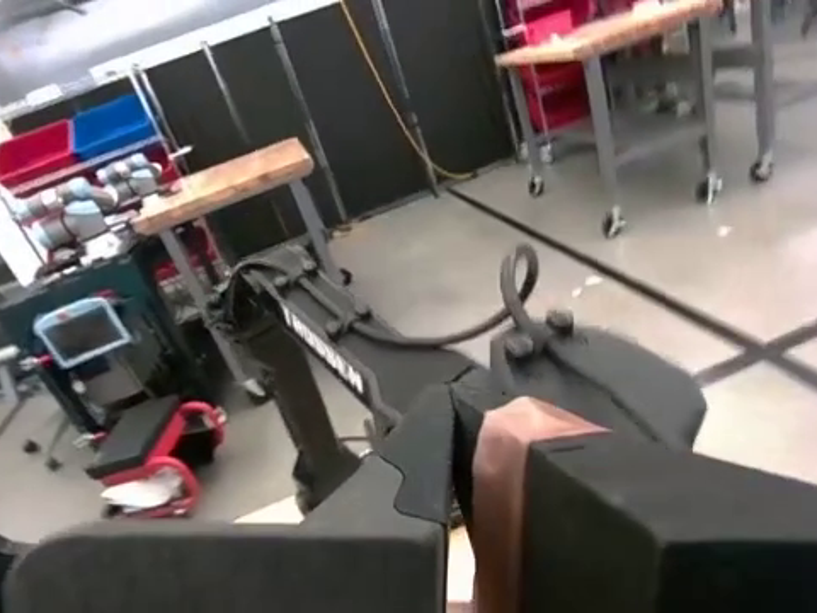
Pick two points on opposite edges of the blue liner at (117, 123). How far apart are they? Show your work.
Actual size ≈ 51.5 cm
Endpoints: (73, 140), (145, 114)
Apparent size = sqrt((145 - 73)^2 + (140 - 114)^2) = 77 px
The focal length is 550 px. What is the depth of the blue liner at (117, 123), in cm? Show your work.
Depth = focal length * actual size / apparent size = 550 * 51.5 / 77 = 367.9 cm
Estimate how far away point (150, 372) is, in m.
2.660
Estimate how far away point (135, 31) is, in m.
4.208
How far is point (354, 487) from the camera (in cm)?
6.5
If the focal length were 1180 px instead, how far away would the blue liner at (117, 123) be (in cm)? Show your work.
Depth = focal length * actual size / apparent size = 1180 * 51.5 / 77 = 789.2 cm
